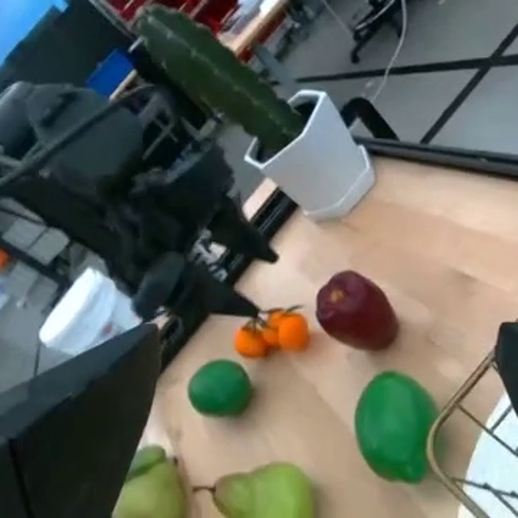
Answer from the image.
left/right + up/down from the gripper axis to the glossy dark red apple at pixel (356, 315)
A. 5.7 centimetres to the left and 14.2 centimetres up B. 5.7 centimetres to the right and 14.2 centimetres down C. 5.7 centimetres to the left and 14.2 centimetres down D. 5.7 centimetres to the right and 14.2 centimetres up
B
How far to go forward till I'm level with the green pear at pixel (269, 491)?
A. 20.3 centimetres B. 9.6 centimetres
A
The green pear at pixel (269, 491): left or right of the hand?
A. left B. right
A
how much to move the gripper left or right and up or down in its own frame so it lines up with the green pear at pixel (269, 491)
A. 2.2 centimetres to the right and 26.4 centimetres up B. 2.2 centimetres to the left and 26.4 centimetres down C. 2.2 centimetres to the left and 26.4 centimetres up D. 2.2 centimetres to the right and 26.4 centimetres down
B
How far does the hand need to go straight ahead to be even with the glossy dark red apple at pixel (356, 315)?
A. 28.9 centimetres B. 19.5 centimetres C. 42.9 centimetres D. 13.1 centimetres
A
